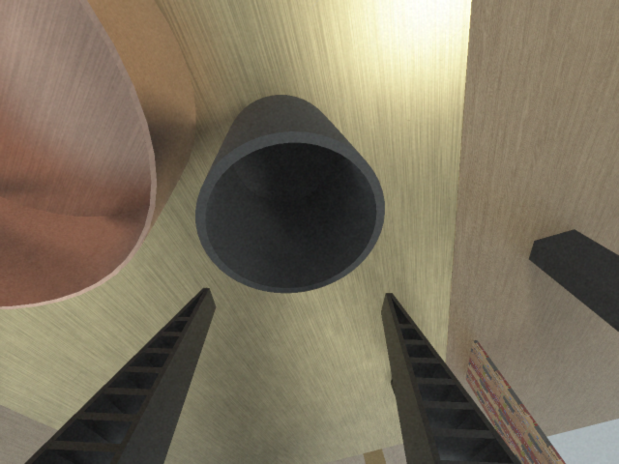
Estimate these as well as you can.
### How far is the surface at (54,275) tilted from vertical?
roughly 1 deg

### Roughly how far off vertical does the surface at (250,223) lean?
roughly 0 deg

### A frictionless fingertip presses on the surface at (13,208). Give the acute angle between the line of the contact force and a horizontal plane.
roughly 3 deg

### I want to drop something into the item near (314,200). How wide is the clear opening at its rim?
roughly 8 cm

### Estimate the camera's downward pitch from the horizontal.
roughly 55 deg

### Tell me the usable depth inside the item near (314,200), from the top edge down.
roughly 11 cm

